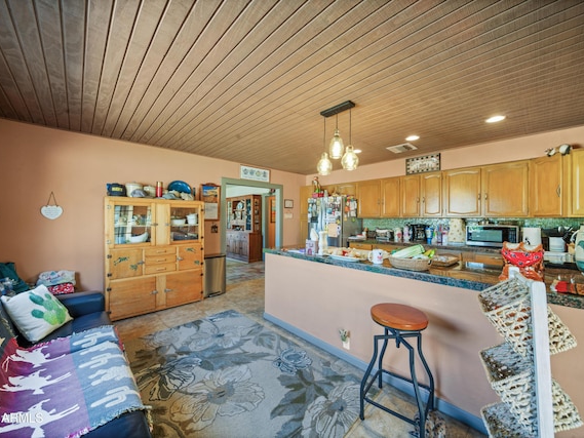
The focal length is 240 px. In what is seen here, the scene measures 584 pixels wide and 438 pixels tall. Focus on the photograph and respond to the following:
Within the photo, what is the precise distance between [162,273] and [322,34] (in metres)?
3.54

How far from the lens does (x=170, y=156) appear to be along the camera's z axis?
4.13 m

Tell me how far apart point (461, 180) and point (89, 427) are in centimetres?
463

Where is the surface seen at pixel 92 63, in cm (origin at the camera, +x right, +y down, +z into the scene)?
(-150, -118, 186)

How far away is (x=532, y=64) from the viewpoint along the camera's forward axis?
67.5 inches

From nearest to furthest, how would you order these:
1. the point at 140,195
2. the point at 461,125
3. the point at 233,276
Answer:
the point at 461,125, the point at 140,195, the point at 233,276

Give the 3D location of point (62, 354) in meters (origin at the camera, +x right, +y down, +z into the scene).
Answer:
(-1.55, 0.92, 1.67)

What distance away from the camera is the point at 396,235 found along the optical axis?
14.6ft

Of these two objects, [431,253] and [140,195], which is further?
[140,195]

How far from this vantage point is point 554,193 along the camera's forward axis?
2914mm

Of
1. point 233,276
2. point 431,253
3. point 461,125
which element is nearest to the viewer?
point 431,253

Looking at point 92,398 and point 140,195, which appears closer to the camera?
point 92,398

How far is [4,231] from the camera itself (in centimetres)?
294

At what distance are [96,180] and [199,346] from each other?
109 inches

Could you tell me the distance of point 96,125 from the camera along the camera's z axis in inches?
123

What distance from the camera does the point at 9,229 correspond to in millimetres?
2969

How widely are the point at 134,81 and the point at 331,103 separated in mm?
1762

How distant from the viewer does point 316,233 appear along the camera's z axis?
8.44ft

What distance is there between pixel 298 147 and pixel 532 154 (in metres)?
3.21

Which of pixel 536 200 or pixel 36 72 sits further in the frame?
pixel 536 200

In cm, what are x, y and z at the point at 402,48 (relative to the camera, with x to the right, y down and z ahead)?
(75, -115, 162)

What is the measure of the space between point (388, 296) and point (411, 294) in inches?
7.3

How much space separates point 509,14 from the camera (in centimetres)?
132
